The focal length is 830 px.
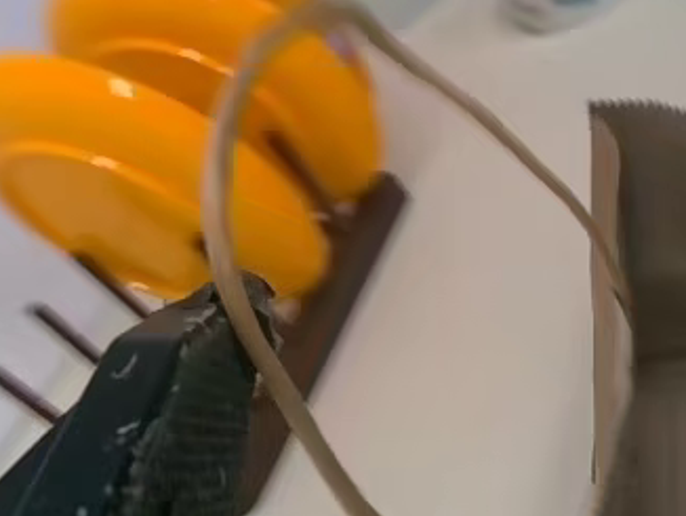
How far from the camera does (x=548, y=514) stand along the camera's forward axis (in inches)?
11.59

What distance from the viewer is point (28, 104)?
34.9cm

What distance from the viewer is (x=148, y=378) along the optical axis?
77 millimetres

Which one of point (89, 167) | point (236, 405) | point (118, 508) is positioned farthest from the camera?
point (89, 167)

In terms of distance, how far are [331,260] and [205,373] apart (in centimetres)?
36.9

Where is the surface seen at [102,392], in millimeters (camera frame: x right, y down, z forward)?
(-21, 12, 77)

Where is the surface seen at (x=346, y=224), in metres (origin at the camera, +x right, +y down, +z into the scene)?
(0.003, -0.018, 0.459)

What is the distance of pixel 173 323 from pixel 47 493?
0.025 metres

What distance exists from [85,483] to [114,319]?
0.513 meters

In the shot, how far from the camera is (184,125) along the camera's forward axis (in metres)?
0.338

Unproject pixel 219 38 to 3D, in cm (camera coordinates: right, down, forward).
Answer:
(-5.5, -10.0, 38.4)

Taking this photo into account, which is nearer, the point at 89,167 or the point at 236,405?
the point at 236,405

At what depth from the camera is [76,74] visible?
1.099ft

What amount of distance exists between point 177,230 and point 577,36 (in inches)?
11.00

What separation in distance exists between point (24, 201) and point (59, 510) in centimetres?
38.6

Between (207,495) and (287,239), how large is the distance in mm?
303

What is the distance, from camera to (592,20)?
505 millimetres

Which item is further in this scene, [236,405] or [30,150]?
[30,150]

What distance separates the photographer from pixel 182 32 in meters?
0.387

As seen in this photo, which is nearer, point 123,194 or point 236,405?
point 236,405

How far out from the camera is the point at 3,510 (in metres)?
0.067

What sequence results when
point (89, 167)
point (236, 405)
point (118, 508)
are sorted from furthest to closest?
point (89, 167) → point (236, 405) → point (118, 508)

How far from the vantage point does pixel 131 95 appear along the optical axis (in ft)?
1.095
